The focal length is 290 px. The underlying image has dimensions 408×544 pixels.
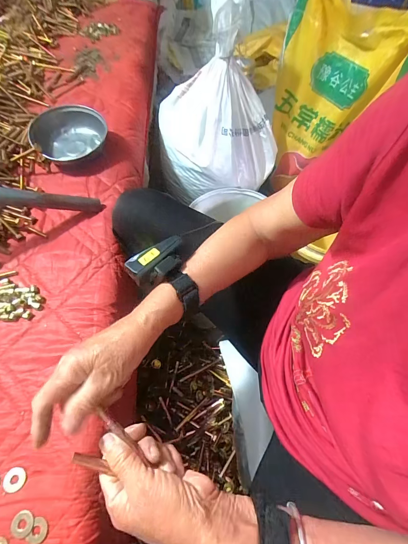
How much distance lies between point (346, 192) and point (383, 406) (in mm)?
182

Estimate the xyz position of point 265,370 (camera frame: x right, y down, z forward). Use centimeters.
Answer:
(7.9, 12.6, 37.6)

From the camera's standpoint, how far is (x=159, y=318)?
313 mm

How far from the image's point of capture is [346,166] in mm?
253

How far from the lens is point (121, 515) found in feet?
0.816

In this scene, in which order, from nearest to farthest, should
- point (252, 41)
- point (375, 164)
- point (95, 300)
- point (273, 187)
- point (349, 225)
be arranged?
1. point (375, 164)
2. point (349, 225)
3. point (95, 300)
4. point (273, 187)
5. point (252, 41)

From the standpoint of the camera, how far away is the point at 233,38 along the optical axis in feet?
1.986

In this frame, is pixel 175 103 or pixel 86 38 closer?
pixel 175 103

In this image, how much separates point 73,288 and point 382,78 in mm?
744

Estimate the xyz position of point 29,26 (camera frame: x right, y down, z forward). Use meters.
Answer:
(-0.510, -0.718, 0.861)

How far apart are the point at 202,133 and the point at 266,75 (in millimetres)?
1288

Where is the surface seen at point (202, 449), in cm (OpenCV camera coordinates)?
(-0.2, 32.8, 55.1)

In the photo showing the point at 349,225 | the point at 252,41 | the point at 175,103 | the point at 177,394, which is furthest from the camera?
the point at 252,41

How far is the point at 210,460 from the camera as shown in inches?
21.38

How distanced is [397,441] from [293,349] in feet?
0.448

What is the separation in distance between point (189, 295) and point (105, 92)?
658 mm

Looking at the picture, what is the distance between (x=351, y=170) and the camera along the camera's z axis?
0.247 metres

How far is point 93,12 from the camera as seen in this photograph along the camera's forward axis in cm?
104.5

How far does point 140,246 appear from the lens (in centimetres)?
46.8

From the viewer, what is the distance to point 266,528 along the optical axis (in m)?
0.243

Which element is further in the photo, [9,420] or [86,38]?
[86,38]

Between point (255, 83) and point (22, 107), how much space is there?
52.92 inches

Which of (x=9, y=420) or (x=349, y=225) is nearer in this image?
(x=349, y=225)
